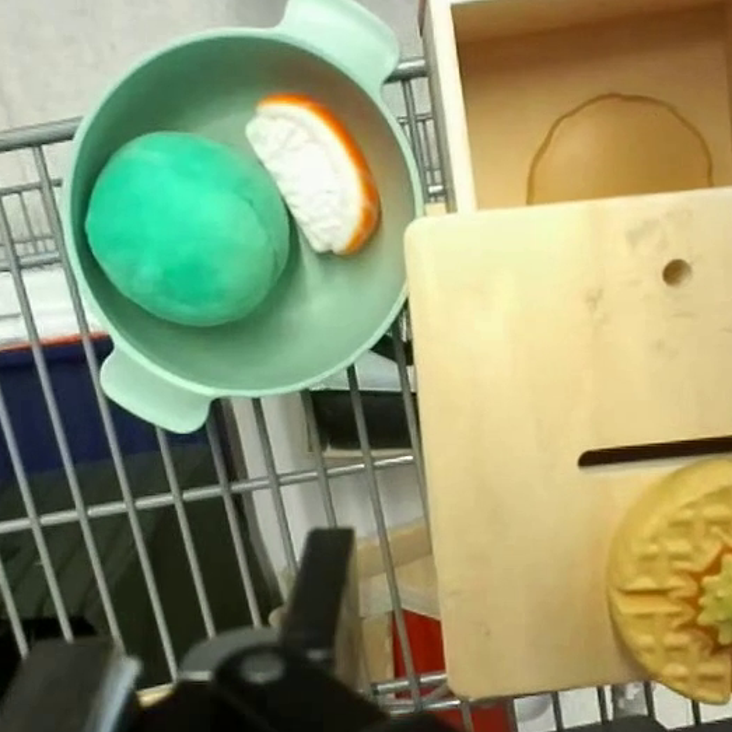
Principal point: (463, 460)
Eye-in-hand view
Q1. Camera-frame coordinates of the green plush ball (x right, y down, z forward), in inches?
A1. (-3.3, -2.8, 12.6)

